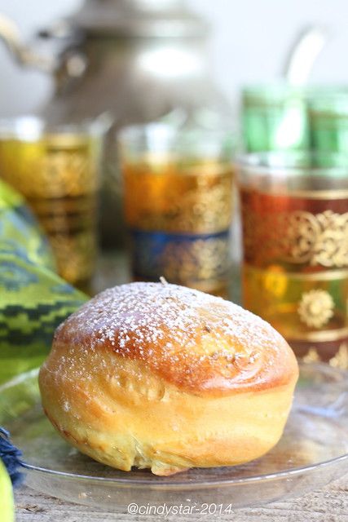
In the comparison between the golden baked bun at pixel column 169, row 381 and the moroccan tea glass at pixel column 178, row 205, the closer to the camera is the golden baked bun.
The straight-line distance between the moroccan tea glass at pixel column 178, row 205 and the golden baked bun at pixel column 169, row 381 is 230 millimetres.
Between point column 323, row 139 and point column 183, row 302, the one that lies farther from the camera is point column 323, row 139.
